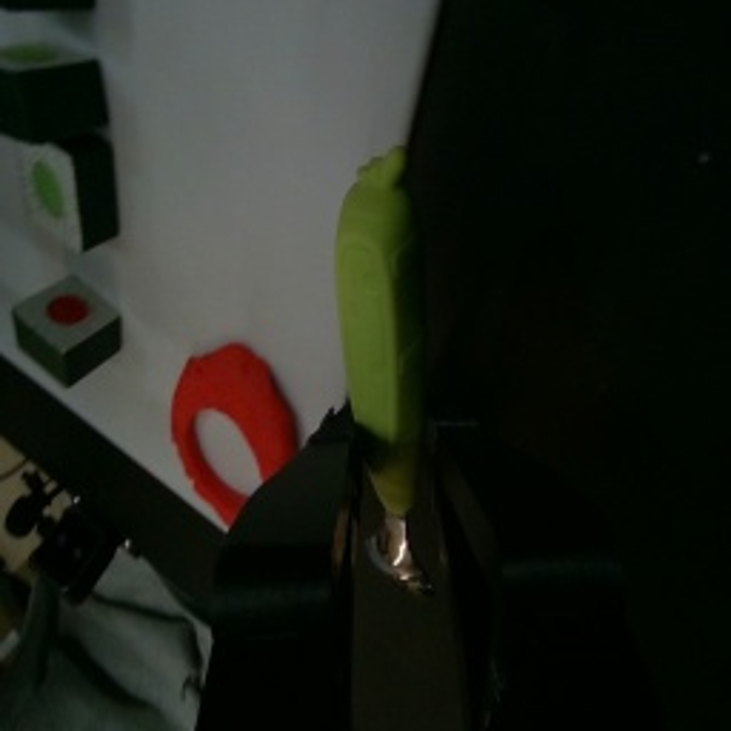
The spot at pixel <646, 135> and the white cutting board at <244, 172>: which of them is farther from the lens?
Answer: the white cutting board at <244, 172>
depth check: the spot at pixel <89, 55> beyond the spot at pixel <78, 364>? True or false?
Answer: false
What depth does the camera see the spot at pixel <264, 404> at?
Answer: about 0.212 m
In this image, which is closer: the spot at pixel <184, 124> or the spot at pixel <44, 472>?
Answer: the spot at pixel <184, 124>
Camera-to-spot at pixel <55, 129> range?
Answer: about 0.177 m
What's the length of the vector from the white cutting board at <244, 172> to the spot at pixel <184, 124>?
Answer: about 0.030 m
